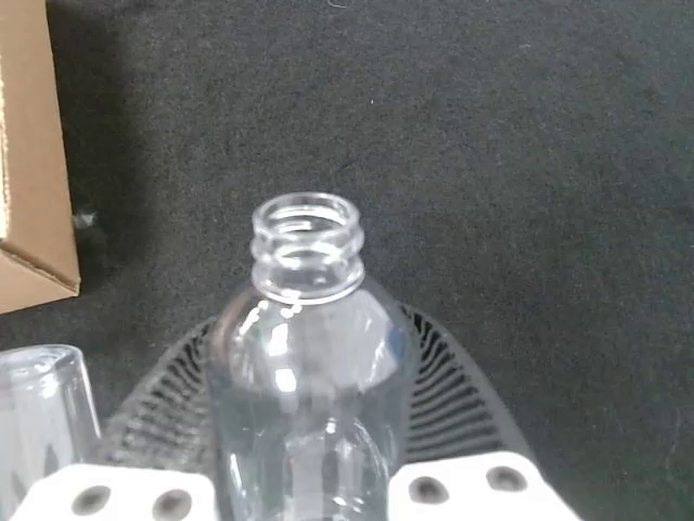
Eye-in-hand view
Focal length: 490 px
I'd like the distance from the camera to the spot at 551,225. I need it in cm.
roughly 21.8 centimeters
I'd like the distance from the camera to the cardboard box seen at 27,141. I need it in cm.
roughly 17.6 centimeters
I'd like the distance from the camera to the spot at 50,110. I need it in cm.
roughly 21.1 centimeters
